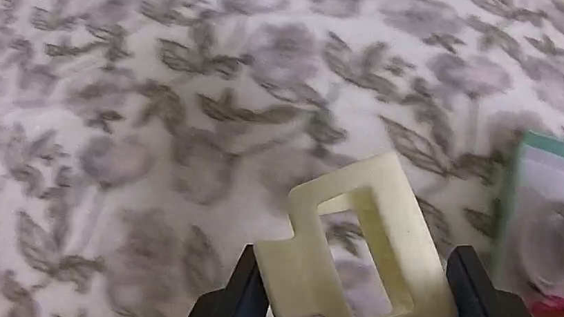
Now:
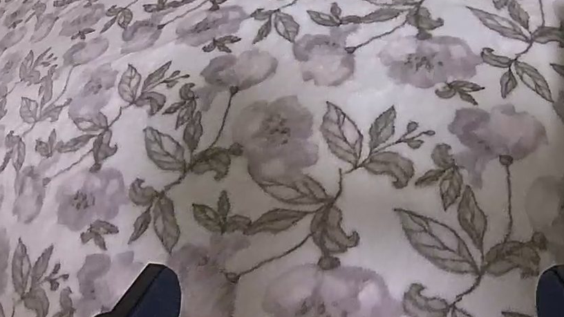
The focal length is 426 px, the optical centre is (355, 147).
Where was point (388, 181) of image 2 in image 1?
out of view
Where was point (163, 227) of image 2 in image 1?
out of view
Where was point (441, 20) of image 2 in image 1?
[345, 132]
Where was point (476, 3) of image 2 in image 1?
[394, 111]
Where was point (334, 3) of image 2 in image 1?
[229, 87]
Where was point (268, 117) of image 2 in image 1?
[133, 232]
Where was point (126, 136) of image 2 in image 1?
[4, 214]
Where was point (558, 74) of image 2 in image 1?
[468, 224]
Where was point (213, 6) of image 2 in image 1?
[108, 64]
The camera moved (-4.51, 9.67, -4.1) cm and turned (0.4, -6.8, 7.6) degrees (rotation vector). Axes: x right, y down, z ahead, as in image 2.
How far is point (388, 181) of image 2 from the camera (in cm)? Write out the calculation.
In image 1: out of view, so can't triangulate
Estimated depth ≈ 27.0 cm
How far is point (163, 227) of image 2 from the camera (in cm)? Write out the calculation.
In image 1: out of view, so can't triangulate
Estimated depth ≈ 26.7 cm
